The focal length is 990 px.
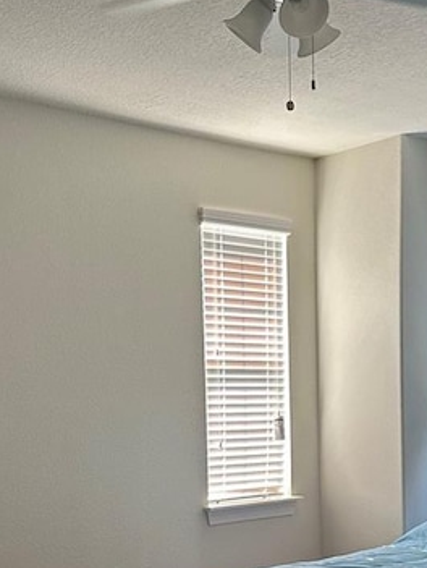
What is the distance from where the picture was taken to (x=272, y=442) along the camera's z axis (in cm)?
517

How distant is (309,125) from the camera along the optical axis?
484 centimetres

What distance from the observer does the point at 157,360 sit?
4.70 meters

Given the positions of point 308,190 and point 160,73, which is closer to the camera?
point 160,73

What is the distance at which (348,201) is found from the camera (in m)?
5.34

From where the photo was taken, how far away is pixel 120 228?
465cm

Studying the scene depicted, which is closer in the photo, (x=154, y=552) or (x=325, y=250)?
(x=154, y=552)

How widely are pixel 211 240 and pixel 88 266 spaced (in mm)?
773

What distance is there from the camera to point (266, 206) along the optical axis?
5.28 metres

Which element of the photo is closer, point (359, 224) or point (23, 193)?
point (23, 193)

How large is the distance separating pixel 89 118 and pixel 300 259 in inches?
56.6

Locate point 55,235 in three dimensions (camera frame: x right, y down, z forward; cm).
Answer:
(-68, -20, 441)

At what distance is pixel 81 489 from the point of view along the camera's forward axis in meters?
4.33

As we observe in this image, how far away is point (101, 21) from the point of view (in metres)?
3.49

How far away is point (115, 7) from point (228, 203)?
227 cm

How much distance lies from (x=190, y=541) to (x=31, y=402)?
110cm

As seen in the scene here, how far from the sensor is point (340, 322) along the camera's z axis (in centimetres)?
531

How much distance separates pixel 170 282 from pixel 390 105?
1270 mm

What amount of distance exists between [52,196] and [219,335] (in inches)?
44.0

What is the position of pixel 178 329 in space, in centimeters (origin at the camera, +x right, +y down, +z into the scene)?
(-17, 22, 480)

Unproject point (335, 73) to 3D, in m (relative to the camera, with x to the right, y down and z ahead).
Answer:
(0.48, -0.81, 4.07)
